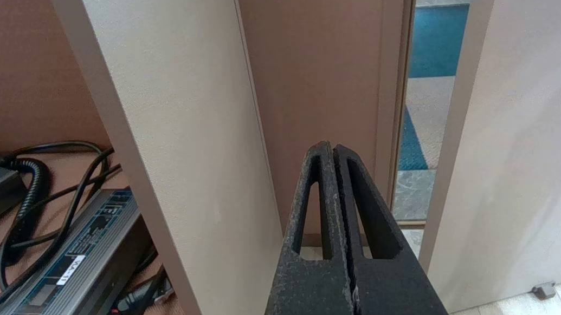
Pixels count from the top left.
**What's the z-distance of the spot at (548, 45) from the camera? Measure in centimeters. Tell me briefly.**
Roughly 44.6 centimeters from the viewpoint.

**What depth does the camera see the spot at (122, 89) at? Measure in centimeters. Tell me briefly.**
Around 27.3 centimeters.

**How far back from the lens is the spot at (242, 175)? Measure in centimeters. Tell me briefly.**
About 58.3 centimeters from the camera.

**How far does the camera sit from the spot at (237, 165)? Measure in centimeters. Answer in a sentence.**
Its depth is about 55.9 centimeters.

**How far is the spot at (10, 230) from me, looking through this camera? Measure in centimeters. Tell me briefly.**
Somewhere near 51.6 centimeters.

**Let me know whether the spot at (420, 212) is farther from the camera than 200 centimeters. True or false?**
false

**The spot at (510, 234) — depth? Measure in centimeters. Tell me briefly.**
Roughly 63.4 centimeters.

